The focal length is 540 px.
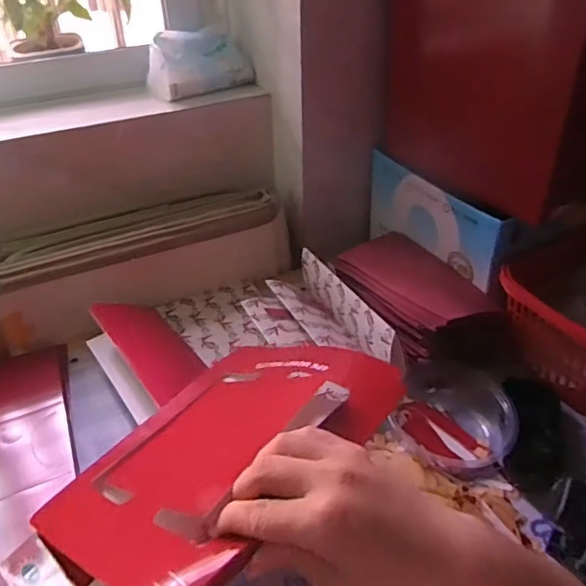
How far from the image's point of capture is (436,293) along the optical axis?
0.585 meters

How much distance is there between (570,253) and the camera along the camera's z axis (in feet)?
1.926

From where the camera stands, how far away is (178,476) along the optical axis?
39.5 centimetres

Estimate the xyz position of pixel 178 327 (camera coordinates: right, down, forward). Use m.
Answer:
(-0.138, 0.038, 0.658)

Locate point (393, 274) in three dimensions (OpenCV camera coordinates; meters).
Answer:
(0.115, -0.025, 0.620)

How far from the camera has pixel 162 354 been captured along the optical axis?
0.579 m

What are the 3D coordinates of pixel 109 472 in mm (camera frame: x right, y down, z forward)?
(-139, 132, 427)

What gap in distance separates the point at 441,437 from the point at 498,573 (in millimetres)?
236

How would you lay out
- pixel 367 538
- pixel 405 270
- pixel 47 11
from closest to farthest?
pixel 367 538
pixel 405 270
pixel 47 11

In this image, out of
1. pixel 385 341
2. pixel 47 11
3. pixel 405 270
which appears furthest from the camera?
pixel 47 11

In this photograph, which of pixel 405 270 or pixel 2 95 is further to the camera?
pixel 2 95

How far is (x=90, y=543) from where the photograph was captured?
356mm

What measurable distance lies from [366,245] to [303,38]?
10.51 inches

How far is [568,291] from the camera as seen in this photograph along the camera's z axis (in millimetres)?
581

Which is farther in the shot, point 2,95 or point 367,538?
point 2,95

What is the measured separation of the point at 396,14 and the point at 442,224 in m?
0.260

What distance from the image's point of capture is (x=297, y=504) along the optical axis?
11.70 inches

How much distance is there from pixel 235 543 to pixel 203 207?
466mm

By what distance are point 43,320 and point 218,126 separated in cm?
50.9

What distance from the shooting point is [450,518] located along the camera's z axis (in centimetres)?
31.1

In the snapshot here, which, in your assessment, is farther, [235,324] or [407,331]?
[235,324]

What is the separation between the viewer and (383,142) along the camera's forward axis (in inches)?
28.02

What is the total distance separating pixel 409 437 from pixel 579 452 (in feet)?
0.496
